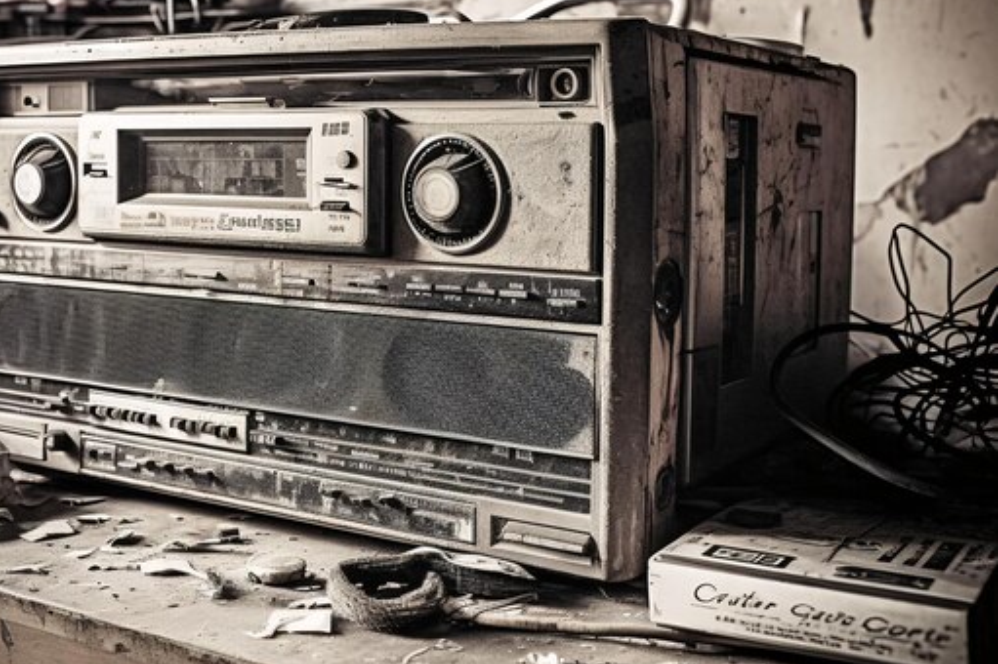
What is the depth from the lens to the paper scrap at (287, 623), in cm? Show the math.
Edge pixels: (250, 634), (334, 629)
Actual span across the view ≈ 5.3 cm
Span in pixels = sqrt((334 - 250)^2 + (634 - 629)^2) = 84 px
Focal length ≈ 1240 px
Depth = focal length * actual span / span in pixels = 1240 * 5.3 / 84 = 78.2 cm
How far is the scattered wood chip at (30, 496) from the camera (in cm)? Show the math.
Edge pixels: (4, 485), (50, 502)
Actual span across the view ≈ 4.3 cm
Span in pixels = sqrt((50 - 4)^2 + (502 - 485)^2) = 49 px
Depth = focal length * actual span / span in pixels = 1240 * 4.3 / 49 = 108.8 cm
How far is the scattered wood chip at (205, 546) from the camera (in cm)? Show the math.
Edge pixels: (161, 546), (250, 544)
Actual span across the view ≈ 6.8 cm
Span in pixels = sqrt((250 - 161)^2 + (546 - 544)^2) = 89 px
Depth = focal length * actual span / span in pixels = 1240 * 6.8 / 89 = 94.7 cm
